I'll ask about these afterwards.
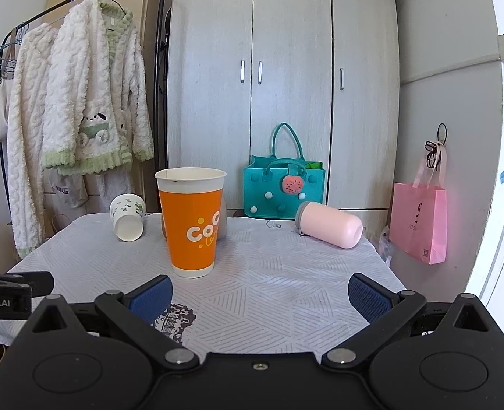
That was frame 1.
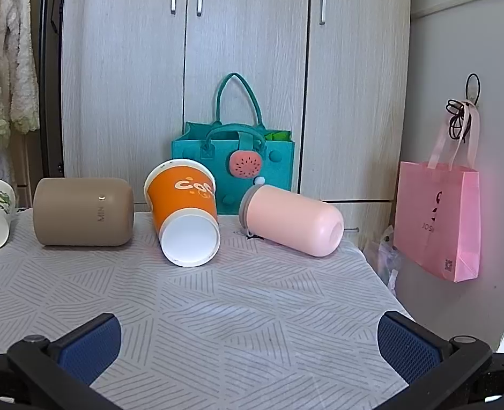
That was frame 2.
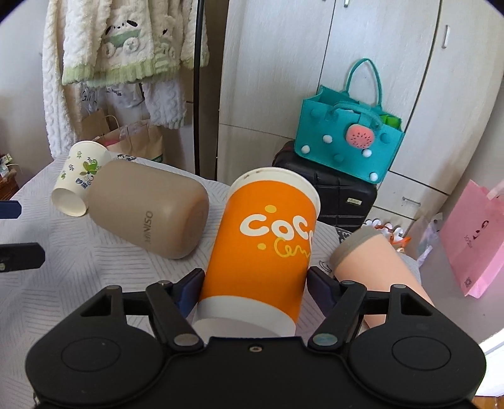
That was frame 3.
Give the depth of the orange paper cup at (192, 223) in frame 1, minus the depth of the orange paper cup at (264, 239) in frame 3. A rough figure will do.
20 cm
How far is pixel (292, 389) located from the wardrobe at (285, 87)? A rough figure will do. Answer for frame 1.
115 cm
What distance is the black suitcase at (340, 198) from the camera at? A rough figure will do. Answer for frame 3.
69 cm
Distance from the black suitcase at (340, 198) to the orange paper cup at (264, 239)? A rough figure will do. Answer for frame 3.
63 cm
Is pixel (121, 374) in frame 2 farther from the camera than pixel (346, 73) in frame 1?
no
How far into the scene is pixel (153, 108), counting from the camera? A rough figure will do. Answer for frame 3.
84 cm
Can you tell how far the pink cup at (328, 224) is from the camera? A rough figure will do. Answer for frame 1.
44 cm
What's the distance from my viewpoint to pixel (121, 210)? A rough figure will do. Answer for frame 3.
17 cm
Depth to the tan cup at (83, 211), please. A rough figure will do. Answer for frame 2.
38 cm
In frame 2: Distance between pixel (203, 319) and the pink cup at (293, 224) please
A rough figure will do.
16 cm
